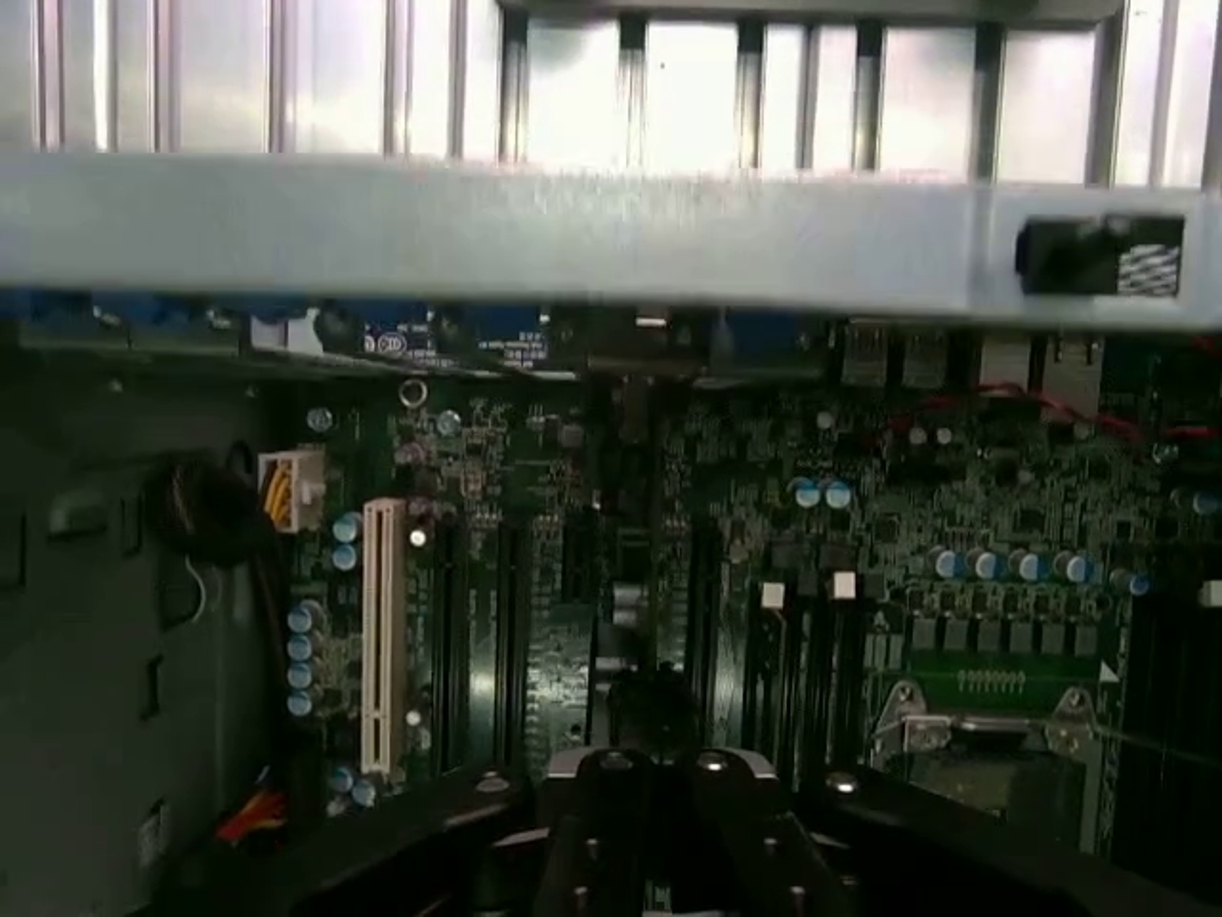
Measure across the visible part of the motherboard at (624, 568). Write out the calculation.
Real size: about 27.7 cm
Opposite edges: (293, 552), (1153, 595)
Size in the image = sqrt((1153 - 293)^2 + (595 - 552)^2) = 861 px
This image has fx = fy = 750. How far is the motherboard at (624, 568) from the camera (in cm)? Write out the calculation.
Distance from the camera = focal length * real size / size in the image = 750 * 27.7 / 861 = 24.1 cm
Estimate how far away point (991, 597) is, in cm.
24.0
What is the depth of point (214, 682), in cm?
21.6
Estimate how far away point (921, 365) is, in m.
0.222
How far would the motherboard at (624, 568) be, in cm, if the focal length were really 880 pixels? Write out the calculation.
Distance from the camera = focal length * real size / size in the image = 880 * 27.7 / 861 = 28.3 cm
